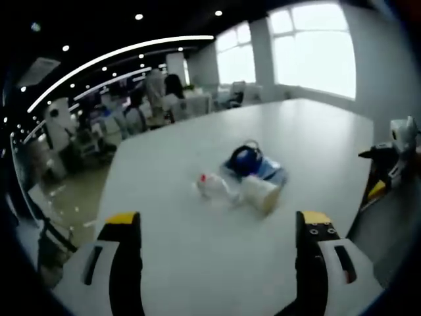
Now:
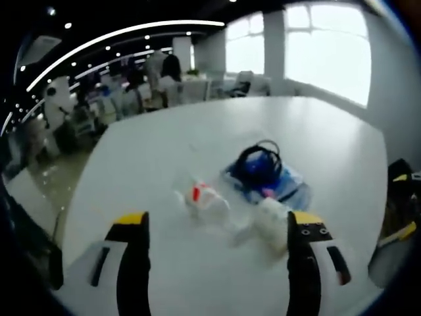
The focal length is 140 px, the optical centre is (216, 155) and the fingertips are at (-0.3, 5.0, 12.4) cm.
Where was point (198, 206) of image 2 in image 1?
[206, 186]
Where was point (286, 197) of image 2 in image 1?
[267, 178]
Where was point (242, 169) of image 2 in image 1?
[234, 162]
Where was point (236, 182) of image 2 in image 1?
[231, 172]
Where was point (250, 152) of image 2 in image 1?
[240, 151]
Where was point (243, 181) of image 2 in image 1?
[236, 170]
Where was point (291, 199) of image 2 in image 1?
[271, 179]
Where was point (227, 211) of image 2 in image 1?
[225, 188]
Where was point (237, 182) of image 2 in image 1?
[231, 172]
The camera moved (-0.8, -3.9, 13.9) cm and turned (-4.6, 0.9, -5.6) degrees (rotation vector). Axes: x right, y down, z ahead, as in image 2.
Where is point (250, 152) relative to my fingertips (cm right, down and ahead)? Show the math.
Same point in image 1: (240, 151)
Lens distortion: too large to triangulate
Depth: about 34.6 cm
Right of the camera: about 8.7 cm
Down from the camera: about -0.7 cm
From the fingertips = (right, down, depth) - fingertips = (8.7, -0.7, 34.6) - (-0.3, 5.0, 12.4) = (9.0, -5.7, 22.2) cm
Between the fingers? no
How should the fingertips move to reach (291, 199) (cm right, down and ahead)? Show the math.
Same point in image 1: (271, 179)
Lens distortion: too large to triangulate
Depth: about 25.5 cm
Right of the camera: about 16.0 cm
Down from the camera: about 9.5 cm
From the fingertips = (right, down, depth) - fingertips = (16.0, 9.5, 25.5) - (-0.3, 5.0, 12.4) = (16.3, 4.5, 13.1) cm
Between the fingers? no
